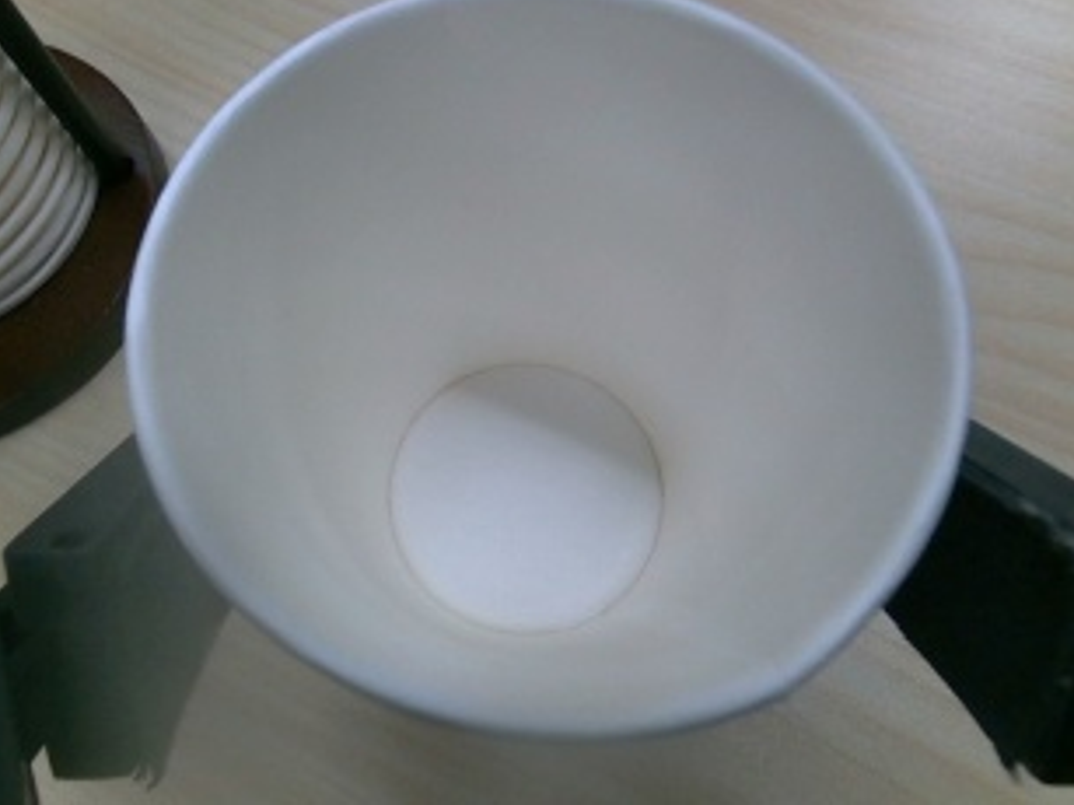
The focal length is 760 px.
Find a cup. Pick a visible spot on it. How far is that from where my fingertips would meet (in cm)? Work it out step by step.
Where the fingertips would meet: at (538, 428), depth ≈ 11.2 cm
Cup: at (547, 316), depth ≈ 13.9 cm
Ahead = object depth - fingertip depth = 13.9 - 11.2 = 2.7 cm
Right of the fingertips ≈ 0.4 cm
Down from the fingertips ≈ -1.9 cm
Straight-line distance = √(ahead² + right² + down²) = √(2.7² + 0.4² + (-1.9)²) = 3.3 cm
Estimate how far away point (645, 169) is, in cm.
10.6
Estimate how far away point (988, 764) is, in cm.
13.3
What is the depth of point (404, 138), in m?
0.101
